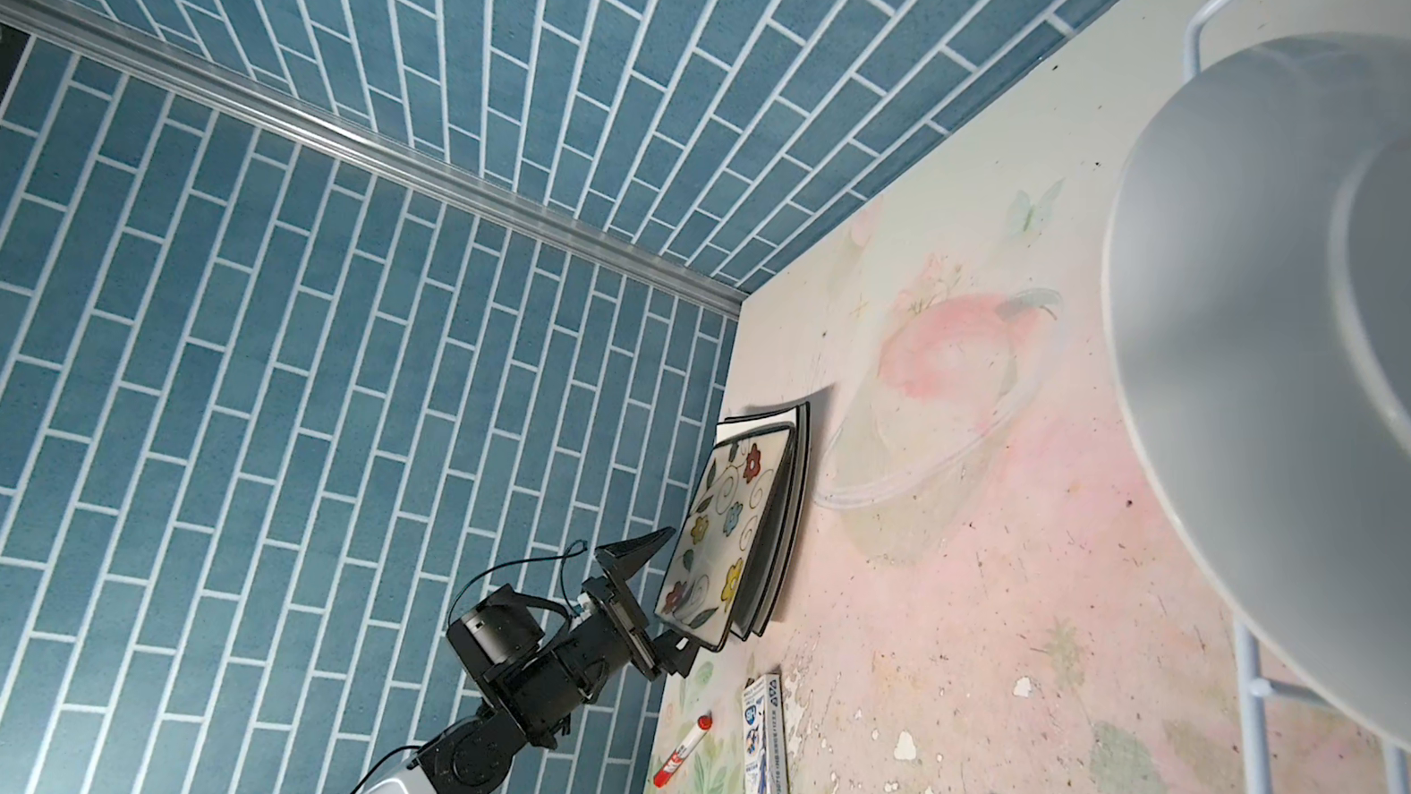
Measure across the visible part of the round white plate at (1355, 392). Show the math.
Real span ~ 16.2 cm
Opposite edges: (1345, 34), (1345, 712)
Span in the image = 712 - 34 = 678 px
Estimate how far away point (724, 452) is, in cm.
71.8
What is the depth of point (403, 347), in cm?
77.1
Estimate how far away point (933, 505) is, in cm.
43.1
